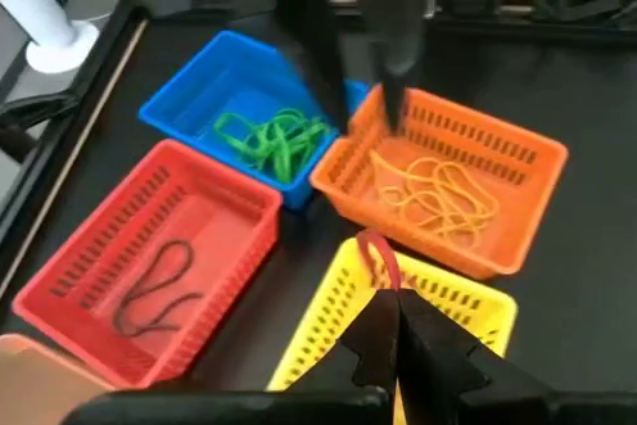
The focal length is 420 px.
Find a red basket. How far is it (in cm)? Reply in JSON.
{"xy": [149, 277], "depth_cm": 32.5}
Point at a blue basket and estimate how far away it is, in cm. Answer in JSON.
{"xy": [253, 109], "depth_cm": 39.2}
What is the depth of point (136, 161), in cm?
38.2
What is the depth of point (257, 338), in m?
0.30
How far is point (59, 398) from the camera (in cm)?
28.9
